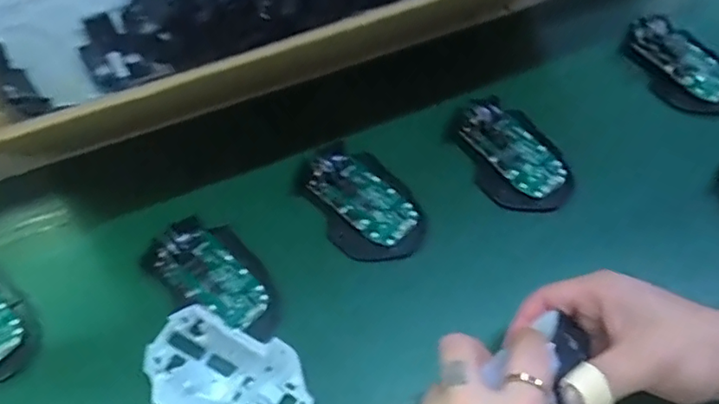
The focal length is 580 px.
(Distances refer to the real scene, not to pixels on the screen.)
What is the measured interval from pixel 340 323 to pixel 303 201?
0.104m

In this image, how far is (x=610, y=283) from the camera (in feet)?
1.158

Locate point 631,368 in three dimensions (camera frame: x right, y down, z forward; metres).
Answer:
(0.149, 0.091, 0.318)

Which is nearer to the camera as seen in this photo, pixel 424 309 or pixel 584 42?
pixel 424 309

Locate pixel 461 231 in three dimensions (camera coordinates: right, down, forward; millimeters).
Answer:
(83, 24, 472)

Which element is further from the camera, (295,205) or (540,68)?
(540,68)

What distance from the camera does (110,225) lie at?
1.744 ft

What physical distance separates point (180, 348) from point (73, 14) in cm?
31.1

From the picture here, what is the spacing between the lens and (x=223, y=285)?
0.439 m

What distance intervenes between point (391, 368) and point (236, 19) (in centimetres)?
32.3

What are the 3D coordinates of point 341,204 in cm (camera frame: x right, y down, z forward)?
(-1.4, 0.2, 46.8)

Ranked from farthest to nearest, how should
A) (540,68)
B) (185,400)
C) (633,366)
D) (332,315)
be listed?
(540,68) > (332,315) > (185,400) > (633,366)

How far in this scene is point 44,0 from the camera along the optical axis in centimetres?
49.8

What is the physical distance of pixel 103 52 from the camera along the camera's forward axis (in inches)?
20.68

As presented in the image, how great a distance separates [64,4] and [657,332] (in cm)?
51.9

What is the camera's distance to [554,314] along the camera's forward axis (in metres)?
0.352

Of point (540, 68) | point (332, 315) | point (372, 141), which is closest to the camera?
point (332, 315)

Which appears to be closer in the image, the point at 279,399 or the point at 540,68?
the point at 279,399

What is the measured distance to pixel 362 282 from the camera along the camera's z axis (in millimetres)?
446

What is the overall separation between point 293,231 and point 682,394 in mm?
288

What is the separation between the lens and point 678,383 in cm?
31.7

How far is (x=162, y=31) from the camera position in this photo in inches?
20.57

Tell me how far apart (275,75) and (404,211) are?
151 millimetres
